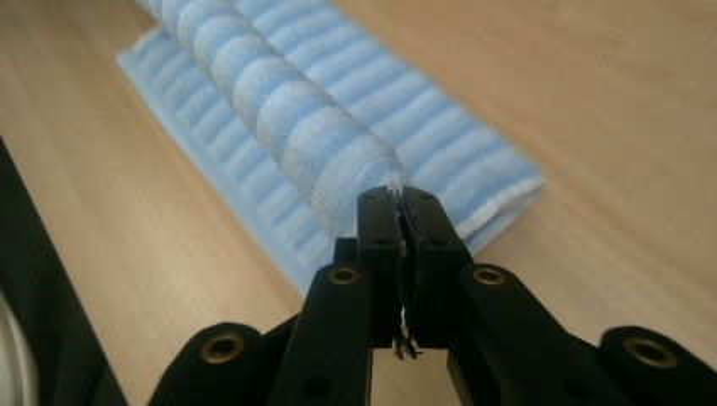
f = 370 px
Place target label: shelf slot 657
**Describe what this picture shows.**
A black gripper is at a light blue striped cloth, partly rolled or folded over, on a light wood-look table.

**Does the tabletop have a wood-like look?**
Yes, light wood-like.

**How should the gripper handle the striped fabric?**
Pinch an edge gently and lift slowly.

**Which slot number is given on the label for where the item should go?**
The label gives shelf slot 657.

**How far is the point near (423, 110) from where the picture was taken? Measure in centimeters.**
22.2 centimeters.

